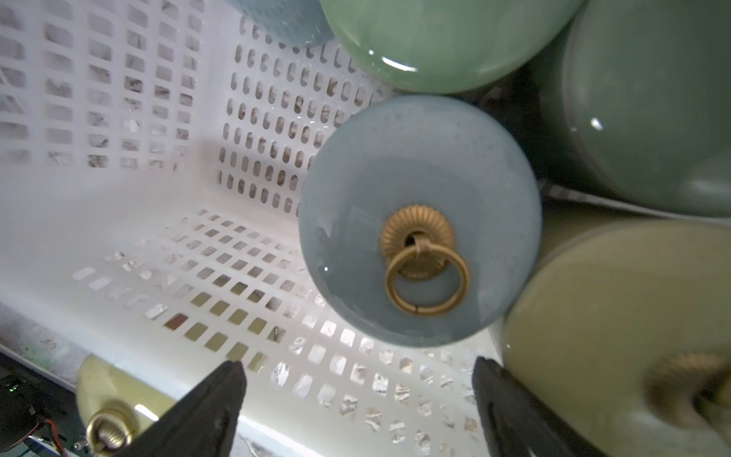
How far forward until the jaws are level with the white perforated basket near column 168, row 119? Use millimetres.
104 mm
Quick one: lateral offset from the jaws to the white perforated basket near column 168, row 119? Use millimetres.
118 mm to the left
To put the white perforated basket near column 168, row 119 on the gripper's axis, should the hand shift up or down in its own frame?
up
